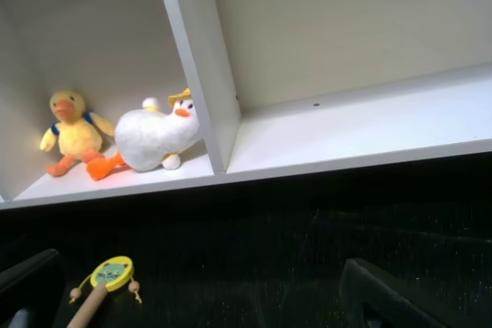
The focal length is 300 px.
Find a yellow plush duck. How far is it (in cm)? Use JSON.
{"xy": [81, 139], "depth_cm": 39.5}
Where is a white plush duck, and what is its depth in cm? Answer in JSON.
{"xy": [156, 135], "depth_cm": 30.8}
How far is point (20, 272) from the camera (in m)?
0.078
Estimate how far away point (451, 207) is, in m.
0.273
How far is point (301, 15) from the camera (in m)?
0.334
